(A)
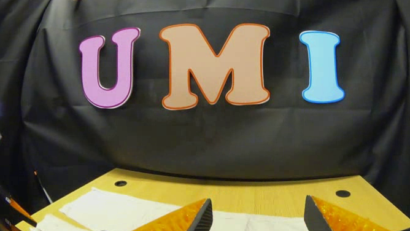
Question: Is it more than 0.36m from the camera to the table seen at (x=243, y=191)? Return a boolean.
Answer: true

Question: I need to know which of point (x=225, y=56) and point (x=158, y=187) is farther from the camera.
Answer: point (x=158, y=187)

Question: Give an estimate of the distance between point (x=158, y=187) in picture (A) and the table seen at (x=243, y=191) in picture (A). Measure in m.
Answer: 0.324m

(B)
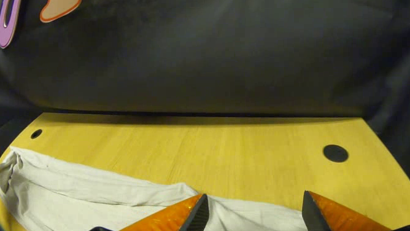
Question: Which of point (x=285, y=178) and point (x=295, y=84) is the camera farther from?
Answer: point (x=295, y=84)

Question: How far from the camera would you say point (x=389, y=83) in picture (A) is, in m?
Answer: 0.544m

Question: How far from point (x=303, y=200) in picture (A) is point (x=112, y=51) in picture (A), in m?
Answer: 0.887m

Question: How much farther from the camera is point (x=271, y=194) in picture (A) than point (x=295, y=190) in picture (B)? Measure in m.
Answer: 0.346m

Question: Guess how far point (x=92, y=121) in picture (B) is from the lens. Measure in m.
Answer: 0.541m

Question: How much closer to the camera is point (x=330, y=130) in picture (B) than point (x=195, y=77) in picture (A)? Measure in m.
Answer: 0.259m

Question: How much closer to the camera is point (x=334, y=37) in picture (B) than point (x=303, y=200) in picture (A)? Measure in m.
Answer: 0.236m

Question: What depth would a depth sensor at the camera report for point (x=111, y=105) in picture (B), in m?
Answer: 0.470m

